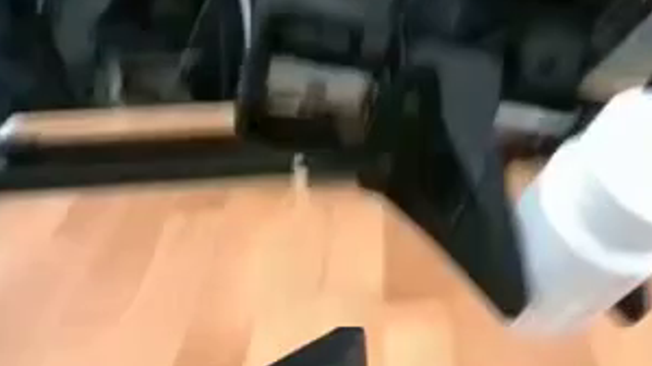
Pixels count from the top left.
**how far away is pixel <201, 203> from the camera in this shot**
about 69.2 centimetres

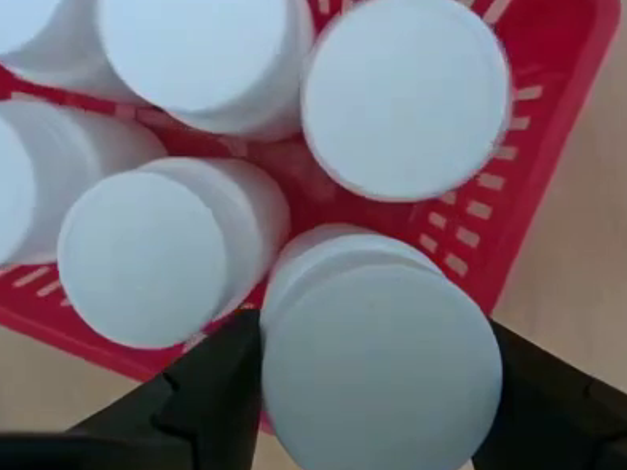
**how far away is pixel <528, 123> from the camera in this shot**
about 12.0 centimetres

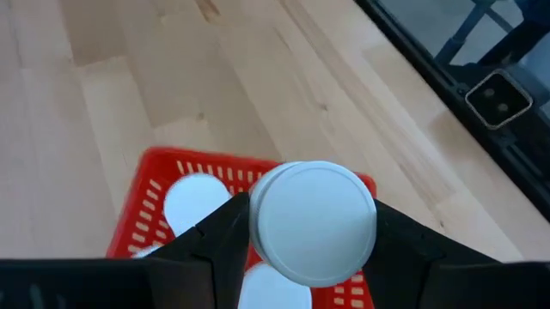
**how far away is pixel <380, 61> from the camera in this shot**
about 31.7 centimetres

